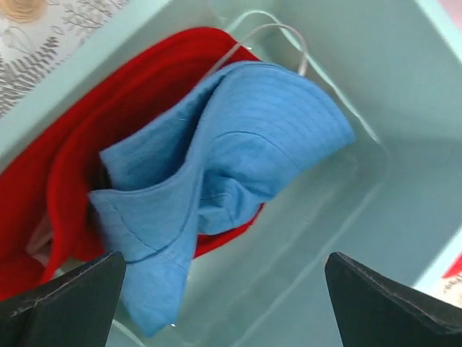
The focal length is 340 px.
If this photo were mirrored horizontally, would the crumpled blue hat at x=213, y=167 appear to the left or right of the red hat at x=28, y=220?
left
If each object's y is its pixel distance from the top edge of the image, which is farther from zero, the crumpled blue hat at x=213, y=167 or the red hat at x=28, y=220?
the red hat
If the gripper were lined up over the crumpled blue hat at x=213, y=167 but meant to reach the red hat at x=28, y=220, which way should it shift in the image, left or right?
left
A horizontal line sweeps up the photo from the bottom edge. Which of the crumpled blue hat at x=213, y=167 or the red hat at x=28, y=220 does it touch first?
the red hat
